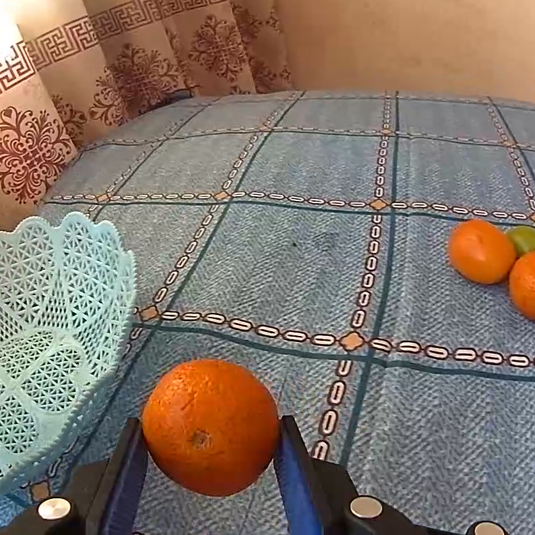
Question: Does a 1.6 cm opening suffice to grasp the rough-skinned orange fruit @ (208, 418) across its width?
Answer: no

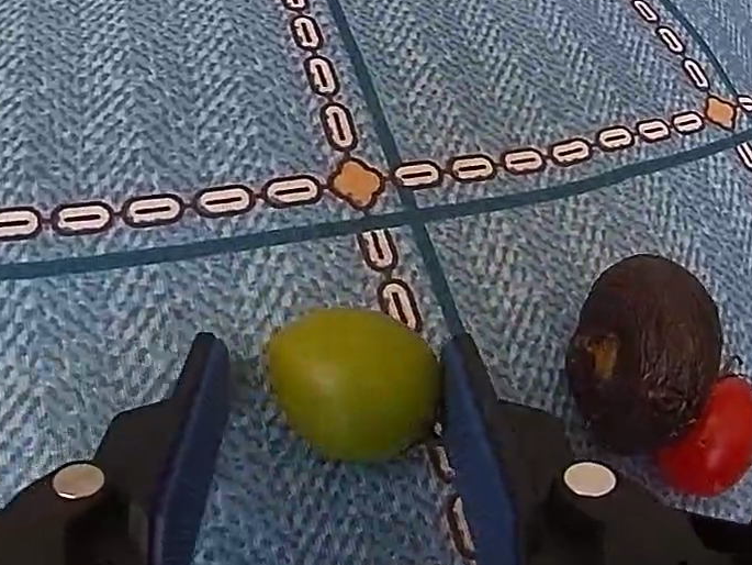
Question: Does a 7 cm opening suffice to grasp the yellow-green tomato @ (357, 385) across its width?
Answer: yes

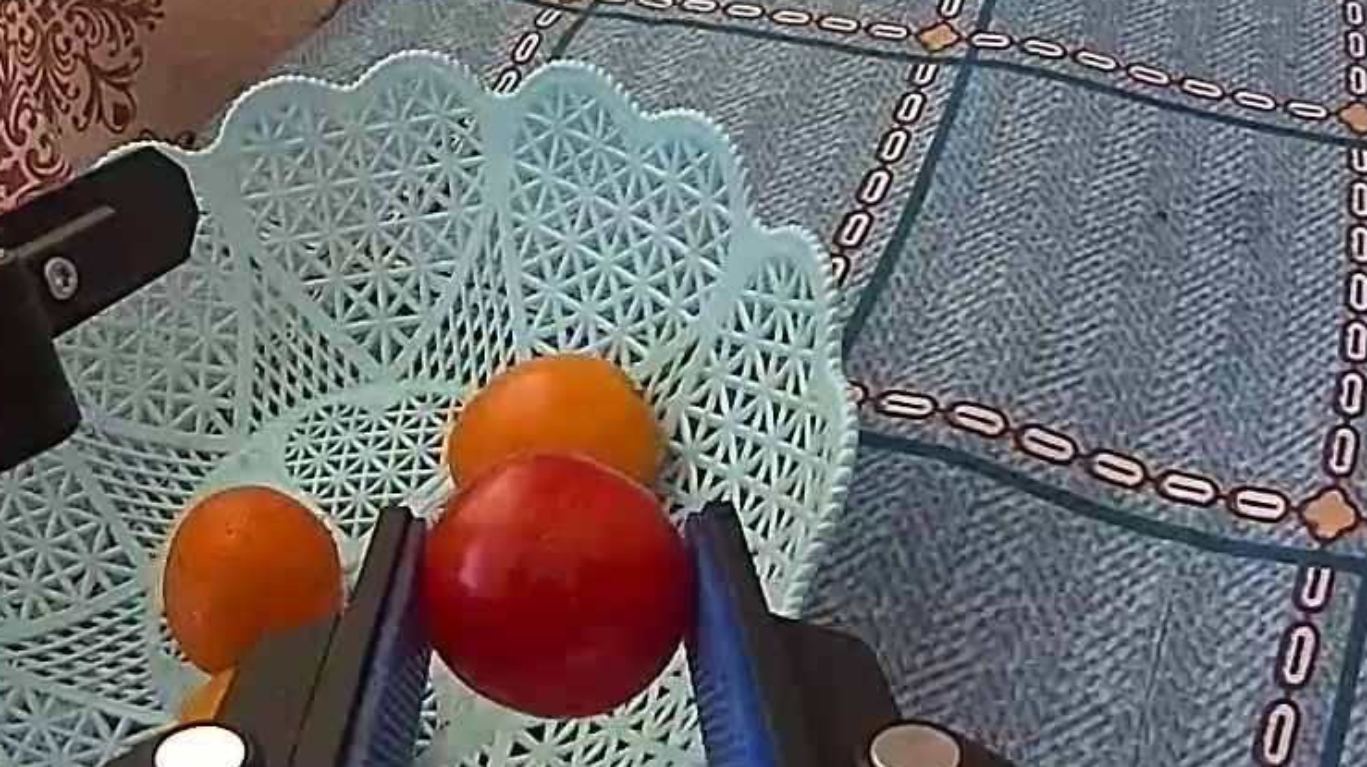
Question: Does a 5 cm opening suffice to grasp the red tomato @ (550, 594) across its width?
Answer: yes

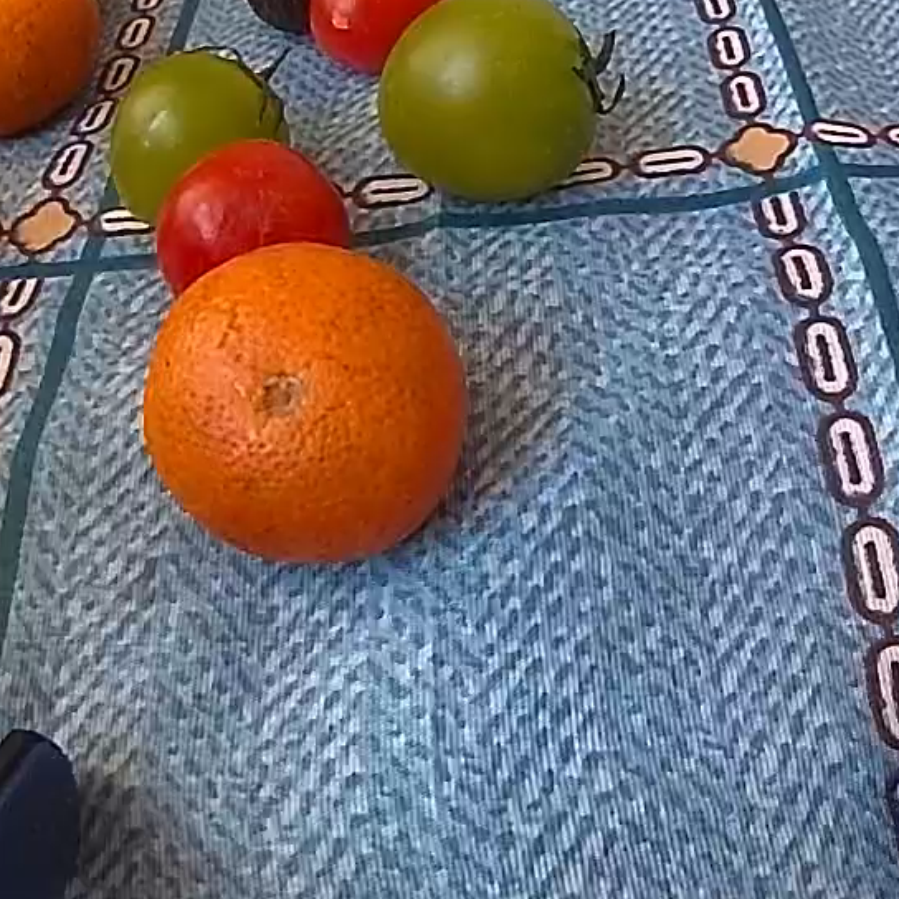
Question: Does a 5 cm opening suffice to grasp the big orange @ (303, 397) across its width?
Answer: yes

